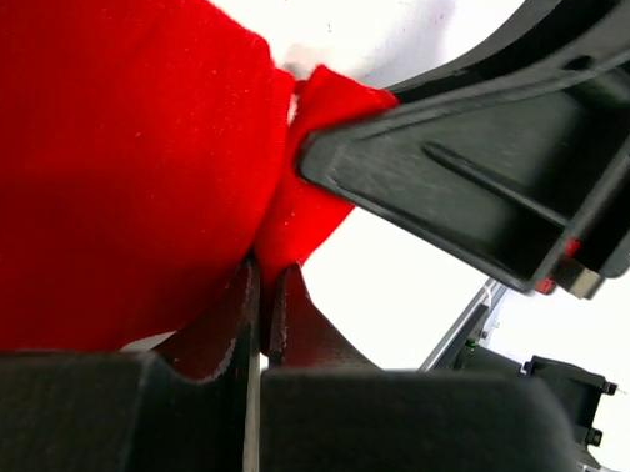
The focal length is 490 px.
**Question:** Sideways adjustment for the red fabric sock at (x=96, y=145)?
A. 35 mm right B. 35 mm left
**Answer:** B

